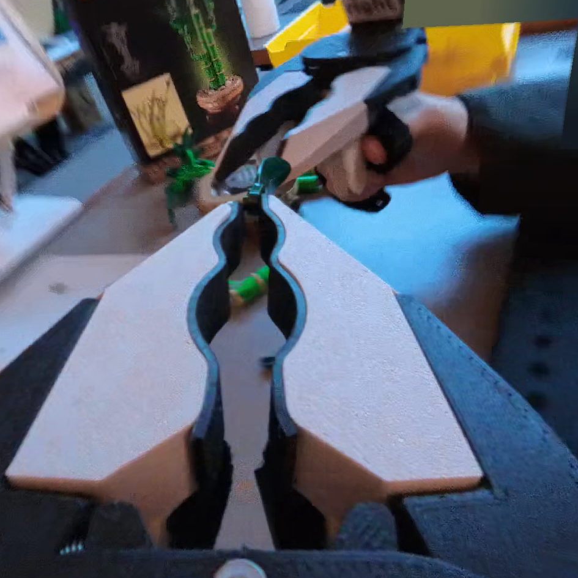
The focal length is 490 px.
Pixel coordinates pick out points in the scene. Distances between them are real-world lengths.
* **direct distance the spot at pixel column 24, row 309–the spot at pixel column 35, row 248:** 0.131 metres
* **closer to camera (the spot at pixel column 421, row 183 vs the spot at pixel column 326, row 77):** the spot at pixel column 326, row 77
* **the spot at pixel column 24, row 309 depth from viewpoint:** 0.470 metres
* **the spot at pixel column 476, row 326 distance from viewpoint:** 0.333 metres
